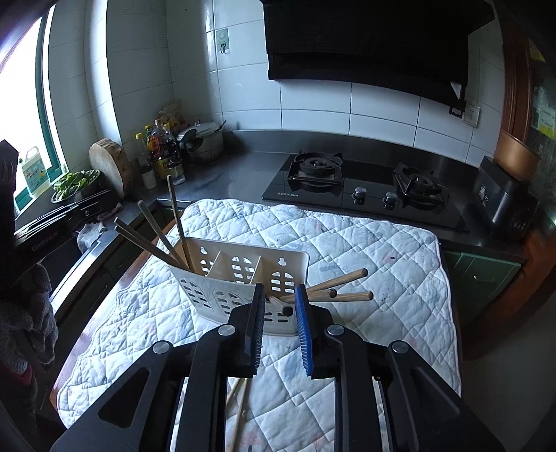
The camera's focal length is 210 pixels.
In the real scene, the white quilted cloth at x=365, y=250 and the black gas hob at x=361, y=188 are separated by 29cm, point to point.
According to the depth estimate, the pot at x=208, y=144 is 91cm from the camera.
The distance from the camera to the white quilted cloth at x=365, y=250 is 46cm.
